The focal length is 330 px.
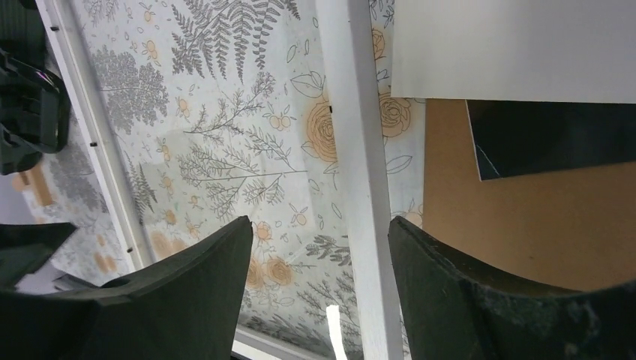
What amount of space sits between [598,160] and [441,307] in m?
0.12

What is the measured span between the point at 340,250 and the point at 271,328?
13.8 centimetres

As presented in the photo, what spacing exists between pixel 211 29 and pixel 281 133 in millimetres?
96

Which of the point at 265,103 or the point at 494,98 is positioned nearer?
the point at 494,98

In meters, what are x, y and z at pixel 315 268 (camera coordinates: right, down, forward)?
(-0.005, 0.069, 0.263)

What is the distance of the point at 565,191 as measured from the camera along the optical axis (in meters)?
0.15

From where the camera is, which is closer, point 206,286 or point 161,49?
point 206,286

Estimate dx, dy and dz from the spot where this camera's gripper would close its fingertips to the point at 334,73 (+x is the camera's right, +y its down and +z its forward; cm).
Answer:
(0.8, -7.7, 2.4)

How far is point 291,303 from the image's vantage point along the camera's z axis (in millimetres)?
292

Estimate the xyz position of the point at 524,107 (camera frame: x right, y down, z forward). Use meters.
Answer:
(0.096, -0.036, 0.151)

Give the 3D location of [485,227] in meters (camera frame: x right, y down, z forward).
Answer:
(0.091, 0.024, 0.179)

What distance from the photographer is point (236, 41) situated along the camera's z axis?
0.23 m

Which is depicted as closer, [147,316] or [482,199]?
[147,316]

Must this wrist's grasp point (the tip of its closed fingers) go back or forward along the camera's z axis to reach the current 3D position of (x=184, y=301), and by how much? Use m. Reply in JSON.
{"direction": "back", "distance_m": 0.071}

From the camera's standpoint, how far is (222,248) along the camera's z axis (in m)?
0.11

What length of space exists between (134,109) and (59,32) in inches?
4.12

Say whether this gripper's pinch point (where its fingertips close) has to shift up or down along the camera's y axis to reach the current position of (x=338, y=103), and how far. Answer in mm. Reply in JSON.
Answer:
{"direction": "up", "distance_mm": 62}

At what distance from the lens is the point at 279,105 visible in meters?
0.23

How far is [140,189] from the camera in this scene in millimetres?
375

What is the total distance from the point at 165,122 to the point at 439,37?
0.26 metres

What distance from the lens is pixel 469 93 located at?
16.2 centimetres

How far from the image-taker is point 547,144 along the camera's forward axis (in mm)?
151

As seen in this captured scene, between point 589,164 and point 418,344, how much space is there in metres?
0.12

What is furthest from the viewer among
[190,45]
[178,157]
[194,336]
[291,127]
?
[178,157]

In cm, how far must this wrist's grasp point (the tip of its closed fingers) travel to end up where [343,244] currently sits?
9.6

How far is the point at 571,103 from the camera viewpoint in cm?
14.2

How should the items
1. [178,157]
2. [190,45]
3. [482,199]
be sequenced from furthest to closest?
[178,157], [190,45], [482,199]
